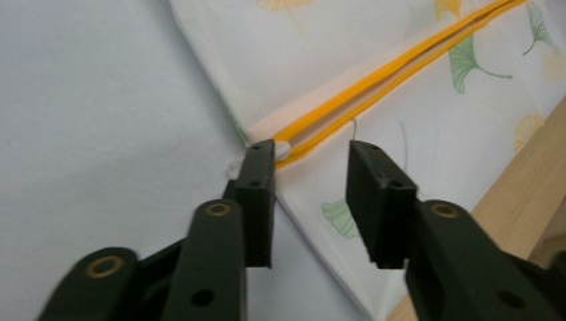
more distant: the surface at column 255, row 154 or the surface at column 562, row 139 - The surface at column 562, row 139.
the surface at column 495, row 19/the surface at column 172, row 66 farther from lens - The surface at column 495, row 19.
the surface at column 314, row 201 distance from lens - 141 millimetres.
